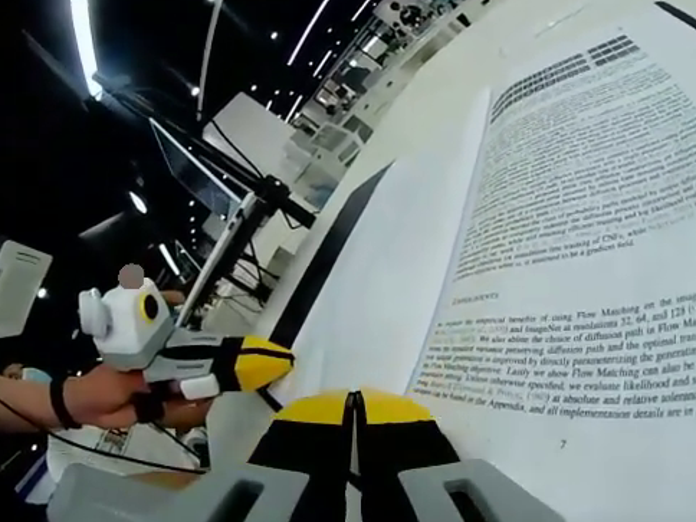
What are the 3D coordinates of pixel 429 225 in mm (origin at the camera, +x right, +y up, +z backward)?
(51, 23, -186)

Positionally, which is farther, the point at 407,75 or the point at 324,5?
the point at 324,5

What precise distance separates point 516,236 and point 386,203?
191 millimetres

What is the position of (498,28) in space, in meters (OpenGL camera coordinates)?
(0.275, 0.428, -0.385)

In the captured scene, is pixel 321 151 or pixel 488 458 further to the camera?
pixel 321 151

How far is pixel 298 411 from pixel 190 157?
49.3 centimetres

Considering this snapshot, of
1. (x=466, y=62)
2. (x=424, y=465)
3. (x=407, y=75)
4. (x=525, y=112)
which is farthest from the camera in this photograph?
(x=407, y=75)

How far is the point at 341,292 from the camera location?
250 millimetres

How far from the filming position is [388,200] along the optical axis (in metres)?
0.292

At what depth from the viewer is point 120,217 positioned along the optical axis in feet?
4.697

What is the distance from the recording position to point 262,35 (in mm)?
3681

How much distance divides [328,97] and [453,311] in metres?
5.784

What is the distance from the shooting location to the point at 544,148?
12.2 cm

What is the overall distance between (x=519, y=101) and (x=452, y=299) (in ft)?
0.509

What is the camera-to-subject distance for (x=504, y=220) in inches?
4.87

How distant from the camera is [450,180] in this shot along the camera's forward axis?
0.646ft

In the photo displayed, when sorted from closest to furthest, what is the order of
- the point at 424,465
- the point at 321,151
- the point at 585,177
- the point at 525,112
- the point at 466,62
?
the point at 424,465 → the point at 585,177 → the point at 525,112 → the point at 466,62 → the point at 321,151

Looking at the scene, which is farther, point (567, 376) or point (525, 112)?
point (525, 112)

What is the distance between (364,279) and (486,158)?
12.1 centimetres

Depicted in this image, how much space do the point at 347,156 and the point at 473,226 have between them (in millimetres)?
3357

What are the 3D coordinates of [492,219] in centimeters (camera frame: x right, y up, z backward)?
(6.9, 2.0, -13.2)

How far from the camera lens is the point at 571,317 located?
0.232 ft

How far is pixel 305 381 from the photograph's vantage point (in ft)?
0.666
